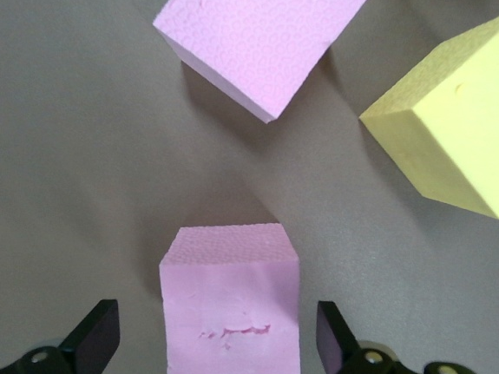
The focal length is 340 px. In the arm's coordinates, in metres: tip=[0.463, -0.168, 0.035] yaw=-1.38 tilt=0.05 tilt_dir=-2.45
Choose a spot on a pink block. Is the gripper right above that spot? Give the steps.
Pink block: pixel (229, 310)
Spot straight below the gripper: (217, 320)
Gap right in the image: about 0.006 m
Gap up in the image: about 0.014 m
Image right, in the arm's axes = (cos(yaw), sin(yaw)) = (cos(-1.38), sin(-1.38)) = (0.190, -0.982)
Image up, in the arm's axes = (-sin(yaw), cos(yaw)) = (0.982, 0.190)
Move = gap right * image right + gap up * image up = 0.006 * (0.190, -0.982) + 0.014 * (0.982, 0.190) = (0.015, -0.003) m
Target = tip + move = (0.463, -0.168) + (0.015, -0.003) = (0.478, -0.171) m
Length of the move = sqrt(0.015^2 + (-0.003)^2) = 0.015 m
Lined up (within 0.02 m)? 0.015 < 0.02, so yes
